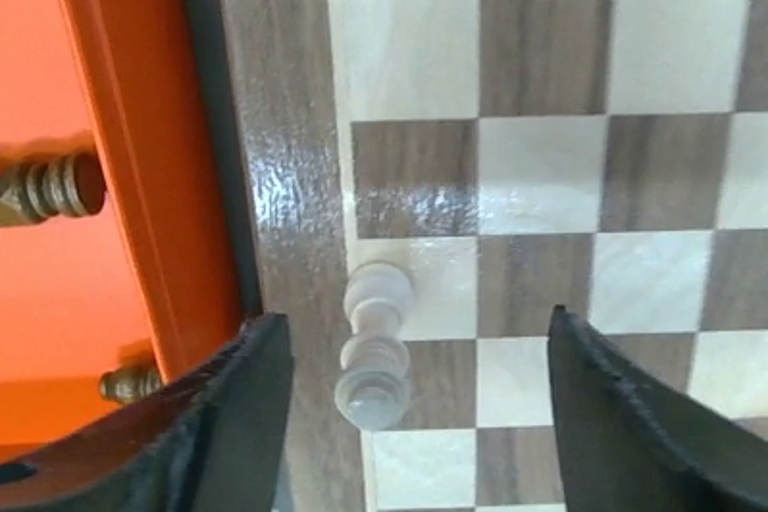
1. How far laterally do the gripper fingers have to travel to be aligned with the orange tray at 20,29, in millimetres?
left 99
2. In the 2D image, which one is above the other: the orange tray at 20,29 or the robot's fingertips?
the orange tray at 20,29
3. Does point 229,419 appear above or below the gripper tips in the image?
below
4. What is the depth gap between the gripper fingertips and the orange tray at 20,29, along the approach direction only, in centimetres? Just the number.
7.4
